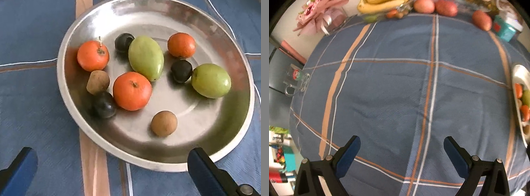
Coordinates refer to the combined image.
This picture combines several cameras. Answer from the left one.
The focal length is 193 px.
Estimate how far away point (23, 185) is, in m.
0.08
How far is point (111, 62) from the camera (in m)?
0.23
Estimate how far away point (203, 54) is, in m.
0.25
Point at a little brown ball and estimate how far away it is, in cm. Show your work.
Pixel: (163, 123)
Opposite edges: (152, 133), (174, 114)
Size in the image = sqrt((174 - 152)**2 + (133 - 114)**2) = 29 px
True size ~ 2.9 cm
Depth = focal length * true size / size in the image = 193 * 2.9 / 29 = 19.3 cm
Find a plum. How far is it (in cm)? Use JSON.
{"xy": [104, 105], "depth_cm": 18.6}
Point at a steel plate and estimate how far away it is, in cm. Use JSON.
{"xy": [209, 36], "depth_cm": 24.5}
